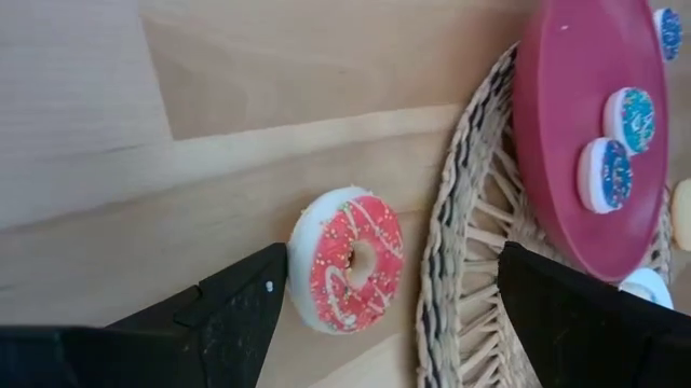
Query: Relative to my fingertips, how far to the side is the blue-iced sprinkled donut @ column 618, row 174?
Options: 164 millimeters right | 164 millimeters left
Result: 164 millimeters right
